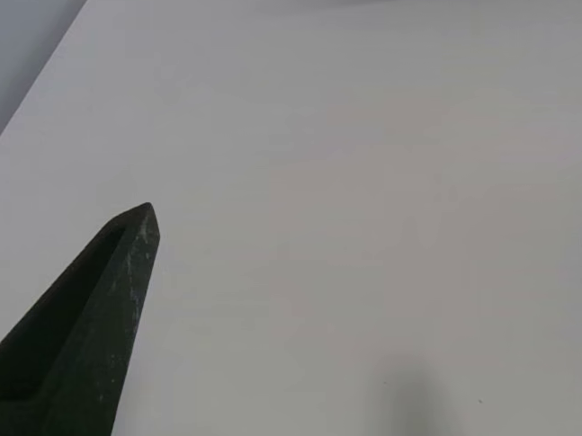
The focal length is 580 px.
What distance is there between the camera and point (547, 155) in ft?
0.86

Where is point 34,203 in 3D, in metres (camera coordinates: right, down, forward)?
(-0.136, -0.007, 0.316)

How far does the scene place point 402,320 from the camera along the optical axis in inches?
8.50

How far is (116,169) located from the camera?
1.061 feet

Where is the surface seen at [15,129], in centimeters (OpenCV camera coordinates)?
(-17.3, -5.6, 37.8)

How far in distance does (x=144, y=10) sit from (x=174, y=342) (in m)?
0.33

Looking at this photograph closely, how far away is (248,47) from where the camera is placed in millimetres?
395

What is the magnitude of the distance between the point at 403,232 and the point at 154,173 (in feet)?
0.46

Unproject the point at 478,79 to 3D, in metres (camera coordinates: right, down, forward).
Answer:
(0.104, -0.076, 0.318)

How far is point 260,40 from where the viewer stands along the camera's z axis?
0.40m

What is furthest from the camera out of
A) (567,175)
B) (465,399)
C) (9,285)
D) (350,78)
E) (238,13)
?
(238,13)

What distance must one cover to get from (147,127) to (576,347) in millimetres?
260

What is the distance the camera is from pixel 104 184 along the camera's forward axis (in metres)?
0.32

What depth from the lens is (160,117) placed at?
35.5cm

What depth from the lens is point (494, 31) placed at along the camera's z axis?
350 millimetres

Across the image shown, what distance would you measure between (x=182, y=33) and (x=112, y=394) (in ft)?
1.23

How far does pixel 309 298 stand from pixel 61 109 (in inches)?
9.45

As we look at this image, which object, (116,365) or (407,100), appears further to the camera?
(407,100)

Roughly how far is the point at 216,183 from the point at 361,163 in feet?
0.24

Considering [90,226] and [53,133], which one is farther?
[53,133]

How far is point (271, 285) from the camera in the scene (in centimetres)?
24.2

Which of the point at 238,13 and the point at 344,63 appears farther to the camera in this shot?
the point at 238,13

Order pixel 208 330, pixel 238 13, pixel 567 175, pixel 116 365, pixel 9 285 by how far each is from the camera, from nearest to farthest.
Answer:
1. pixel 116 365
2. pixel 208 330
3. pixel 567 175
4. pixel 9 285
5. pixel 238 13
